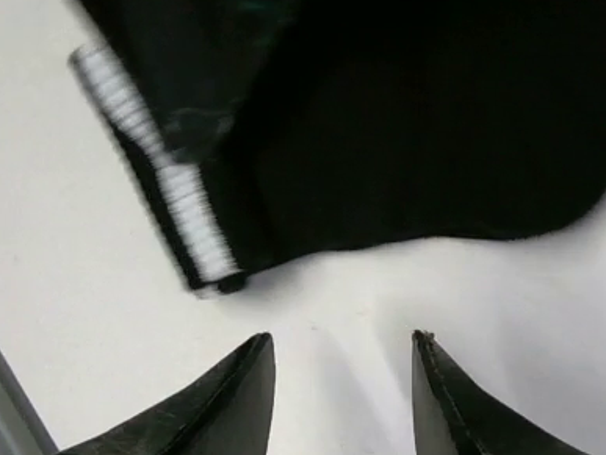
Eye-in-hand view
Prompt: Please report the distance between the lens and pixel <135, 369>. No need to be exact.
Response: Roughly 23 centimeters from the viewpoint.

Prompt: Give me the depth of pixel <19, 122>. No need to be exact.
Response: Somewhere near 22 centimeters.

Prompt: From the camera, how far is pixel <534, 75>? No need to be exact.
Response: It's 17 centimeters away.

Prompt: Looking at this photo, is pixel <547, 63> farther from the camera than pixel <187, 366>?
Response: no

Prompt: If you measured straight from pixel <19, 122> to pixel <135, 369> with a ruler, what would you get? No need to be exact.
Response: Estimated: 9 centimeters.

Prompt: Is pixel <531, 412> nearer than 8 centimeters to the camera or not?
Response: no

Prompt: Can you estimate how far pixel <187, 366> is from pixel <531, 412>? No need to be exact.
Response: 12 centimeters or so.

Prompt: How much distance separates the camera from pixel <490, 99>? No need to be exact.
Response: Close to 17 centimeters.

